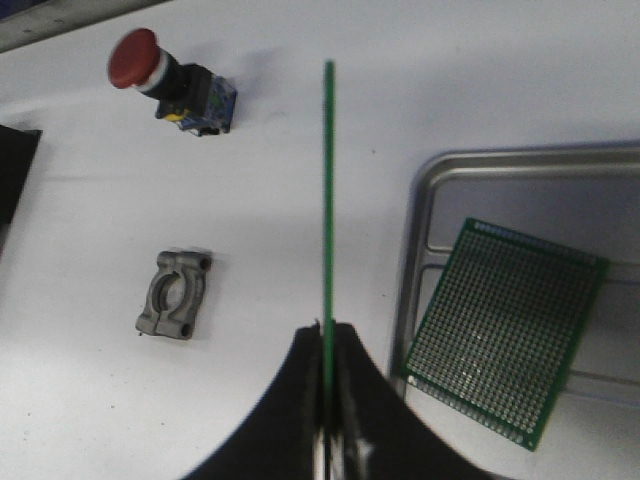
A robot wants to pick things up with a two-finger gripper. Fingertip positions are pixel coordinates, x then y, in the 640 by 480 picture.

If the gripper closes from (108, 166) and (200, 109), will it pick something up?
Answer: No

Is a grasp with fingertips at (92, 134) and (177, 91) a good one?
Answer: No

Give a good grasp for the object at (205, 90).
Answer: [[143, 123], [194, 41]]

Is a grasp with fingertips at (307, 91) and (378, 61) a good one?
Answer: No

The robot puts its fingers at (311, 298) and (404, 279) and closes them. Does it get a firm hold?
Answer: No

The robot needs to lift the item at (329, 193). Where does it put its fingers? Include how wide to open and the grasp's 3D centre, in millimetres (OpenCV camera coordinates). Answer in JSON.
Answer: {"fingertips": [[308, 175], [387, 144]], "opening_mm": 48, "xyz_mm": [16, -36, 265]}

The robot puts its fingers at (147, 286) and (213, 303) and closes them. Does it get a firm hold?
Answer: Yes

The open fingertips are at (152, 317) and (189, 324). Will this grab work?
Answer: No

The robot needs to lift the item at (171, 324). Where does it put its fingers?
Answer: [[144, 356], [214, 234]]

